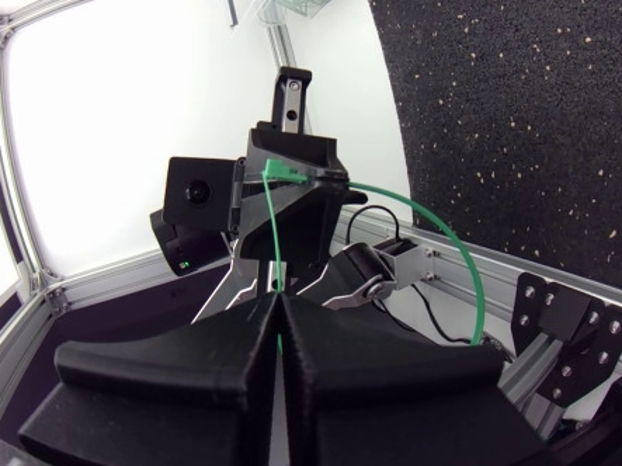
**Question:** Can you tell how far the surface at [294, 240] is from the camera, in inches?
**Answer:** Around 7 inches

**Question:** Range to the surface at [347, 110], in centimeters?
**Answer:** Around 60 centimeters

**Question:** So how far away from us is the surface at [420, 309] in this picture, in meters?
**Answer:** Around 0.59 meters

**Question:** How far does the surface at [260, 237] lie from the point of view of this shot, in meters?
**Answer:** Around 0.16 meters

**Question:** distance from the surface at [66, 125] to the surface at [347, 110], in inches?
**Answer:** Around 25 inches

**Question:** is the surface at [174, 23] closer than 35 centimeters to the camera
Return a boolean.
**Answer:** False

